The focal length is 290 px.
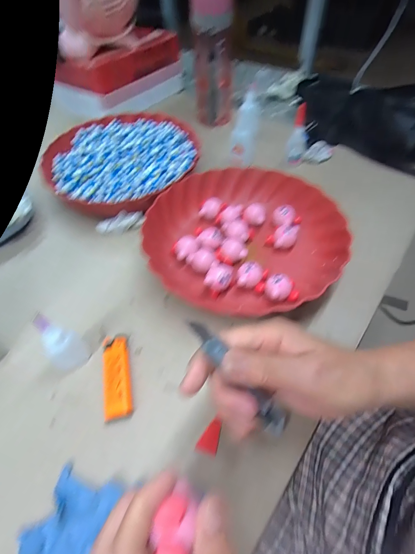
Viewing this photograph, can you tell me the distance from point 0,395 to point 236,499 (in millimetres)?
240

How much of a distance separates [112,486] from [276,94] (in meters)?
0.798

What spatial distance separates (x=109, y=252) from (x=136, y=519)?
325 mm

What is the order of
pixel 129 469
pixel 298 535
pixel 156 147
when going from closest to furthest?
pixel 129 469
pixel 298 535
pixel 156 147

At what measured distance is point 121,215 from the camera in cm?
41.9

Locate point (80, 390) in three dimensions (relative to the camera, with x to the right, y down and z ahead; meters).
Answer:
(-0.125, 0.112, 0.291)

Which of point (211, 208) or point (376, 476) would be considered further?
point (211, 208)

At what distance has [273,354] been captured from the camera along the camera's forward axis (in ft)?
0.640

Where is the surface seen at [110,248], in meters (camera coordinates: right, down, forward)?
(-0.138, -0.041, 0.420)

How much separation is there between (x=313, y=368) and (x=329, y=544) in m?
0.198

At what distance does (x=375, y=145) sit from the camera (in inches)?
20.29

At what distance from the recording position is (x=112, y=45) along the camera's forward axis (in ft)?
2.060

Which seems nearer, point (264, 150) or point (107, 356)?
point (107, 356)

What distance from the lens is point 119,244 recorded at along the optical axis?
16.71 inches

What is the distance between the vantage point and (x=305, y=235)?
0.407m

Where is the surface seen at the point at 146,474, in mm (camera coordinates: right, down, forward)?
(-51, 166, 247)

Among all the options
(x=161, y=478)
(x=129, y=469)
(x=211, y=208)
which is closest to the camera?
(x=161, y=478)

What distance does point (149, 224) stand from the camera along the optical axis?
37.4cm

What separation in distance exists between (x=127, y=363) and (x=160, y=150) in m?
0.335

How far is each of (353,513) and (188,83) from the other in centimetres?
90.0

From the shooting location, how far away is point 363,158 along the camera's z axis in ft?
1.743

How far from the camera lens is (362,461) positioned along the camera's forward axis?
0.982 ft
